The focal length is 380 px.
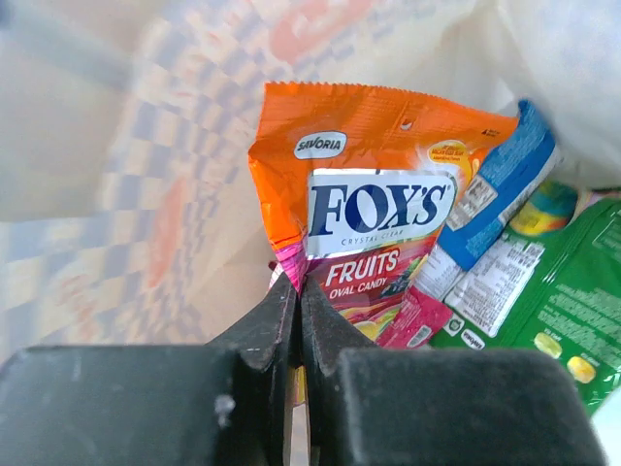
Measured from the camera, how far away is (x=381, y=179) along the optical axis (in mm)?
131

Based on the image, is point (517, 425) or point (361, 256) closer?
point (517, 425)

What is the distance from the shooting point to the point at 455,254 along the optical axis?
0.982 feet

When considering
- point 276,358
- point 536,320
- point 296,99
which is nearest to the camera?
point 276,358

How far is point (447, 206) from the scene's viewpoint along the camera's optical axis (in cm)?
15.7

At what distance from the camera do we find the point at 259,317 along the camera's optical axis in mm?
97

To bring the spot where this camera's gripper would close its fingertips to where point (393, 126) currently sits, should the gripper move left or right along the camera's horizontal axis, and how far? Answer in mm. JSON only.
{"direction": "right", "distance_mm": 29}

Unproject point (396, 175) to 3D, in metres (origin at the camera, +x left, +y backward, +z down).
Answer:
(-0.032, -0.133, -0.021)

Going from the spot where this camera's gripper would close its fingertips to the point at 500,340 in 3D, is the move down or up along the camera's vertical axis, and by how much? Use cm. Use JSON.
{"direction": "down", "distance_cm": 5.5}

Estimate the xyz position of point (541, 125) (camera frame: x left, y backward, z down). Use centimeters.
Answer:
(-17.1, -27.0, -7.9)

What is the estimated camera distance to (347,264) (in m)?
0.14

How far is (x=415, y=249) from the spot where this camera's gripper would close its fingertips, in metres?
0.05

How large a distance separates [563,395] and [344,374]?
0.059 feet

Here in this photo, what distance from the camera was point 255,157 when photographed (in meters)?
0.10

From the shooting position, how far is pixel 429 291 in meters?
0.31

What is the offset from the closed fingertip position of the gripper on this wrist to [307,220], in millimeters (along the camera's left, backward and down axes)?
(-3, 27, -24)

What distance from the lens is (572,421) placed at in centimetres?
3.0

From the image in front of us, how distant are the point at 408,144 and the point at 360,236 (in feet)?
0.12

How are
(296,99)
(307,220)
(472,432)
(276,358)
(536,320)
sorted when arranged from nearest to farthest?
(472,432) < (276,358) < (296,99) < (307,220) < (536,320)

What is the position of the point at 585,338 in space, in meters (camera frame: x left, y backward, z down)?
(-0.168, -0.224, 0.061)

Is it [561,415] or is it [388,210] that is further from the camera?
[388,210]

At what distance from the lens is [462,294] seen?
1.008ft

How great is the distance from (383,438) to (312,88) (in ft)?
0.28

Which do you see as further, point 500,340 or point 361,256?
point 500,340

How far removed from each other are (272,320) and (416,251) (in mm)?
90

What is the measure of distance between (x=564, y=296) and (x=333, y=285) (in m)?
0.18

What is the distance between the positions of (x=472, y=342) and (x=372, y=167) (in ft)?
0.71
